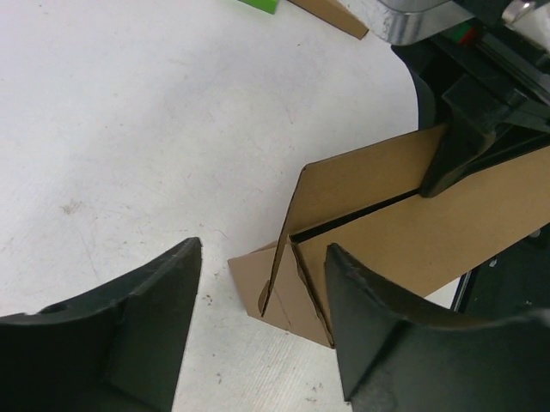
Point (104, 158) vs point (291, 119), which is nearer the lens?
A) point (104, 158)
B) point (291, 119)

A)

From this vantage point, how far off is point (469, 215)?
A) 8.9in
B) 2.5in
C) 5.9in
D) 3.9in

A)

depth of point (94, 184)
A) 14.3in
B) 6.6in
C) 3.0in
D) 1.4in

A)

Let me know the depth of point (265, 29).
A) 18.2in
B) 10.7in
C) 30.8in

A)

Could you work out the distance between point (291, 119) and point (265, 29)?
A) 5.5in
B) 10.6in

A)

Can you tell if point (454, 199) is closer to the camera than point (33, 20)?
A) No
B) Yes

B)

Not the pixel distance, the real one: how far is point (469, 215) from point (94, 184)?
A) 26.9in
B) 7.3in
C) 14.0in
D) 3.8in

C)

